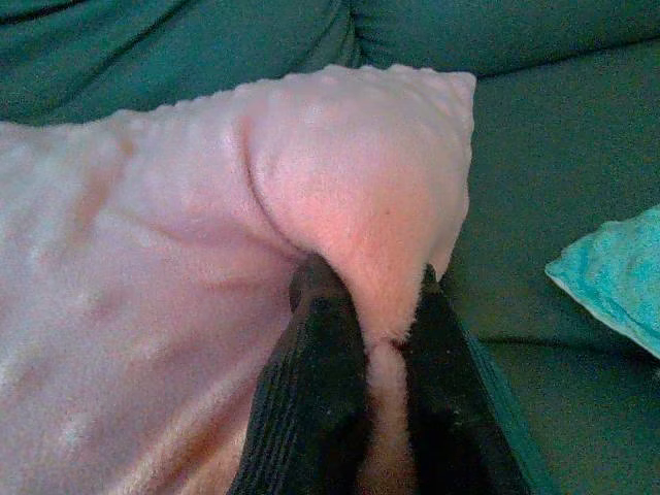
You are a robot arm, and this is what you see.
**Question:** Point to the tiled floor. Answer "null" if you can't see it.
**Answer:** null

**Question:** Compared with the surface at column 176, row 167, is the surface at column 535, row 250 closer to the camera?
**Answer:** No

**Question:** distance camera the surface at column 278, row 221
Reply in plain English.
**Answer:** 3.8 in or so.

**Question:** Give the pixel coordinates of a pink pillow. Answer "null" if you can't see it.
**Answer:** column 351, row 207

